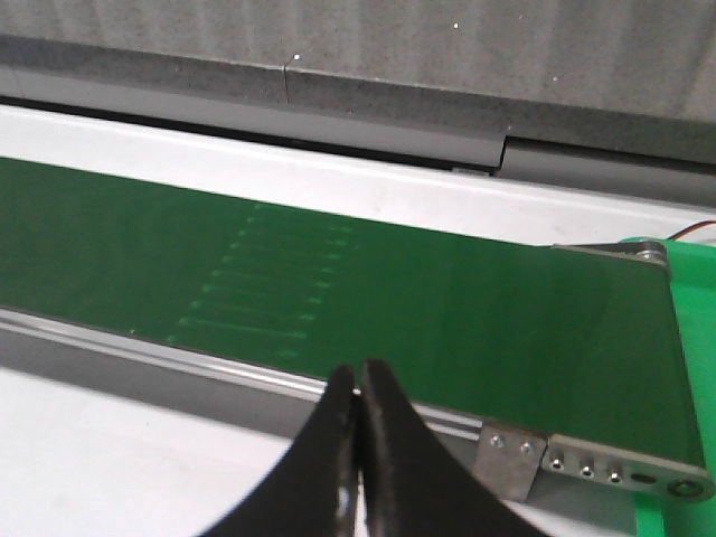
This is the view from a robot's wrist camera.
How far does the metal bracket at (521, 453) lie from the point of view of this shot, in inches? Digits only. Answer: 11.8
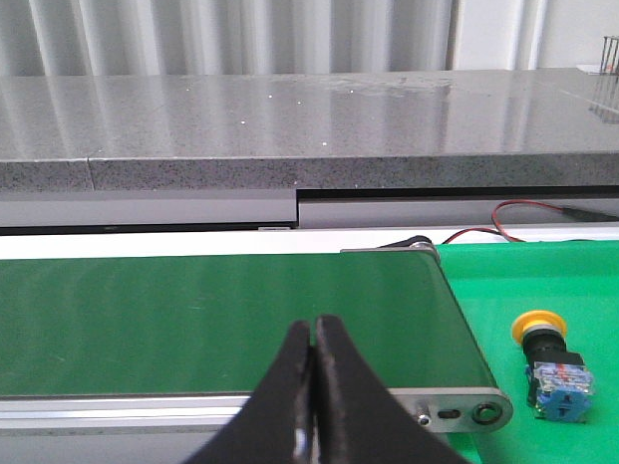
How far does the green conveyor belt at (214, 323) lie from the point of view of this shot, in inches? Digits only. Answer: 12.7
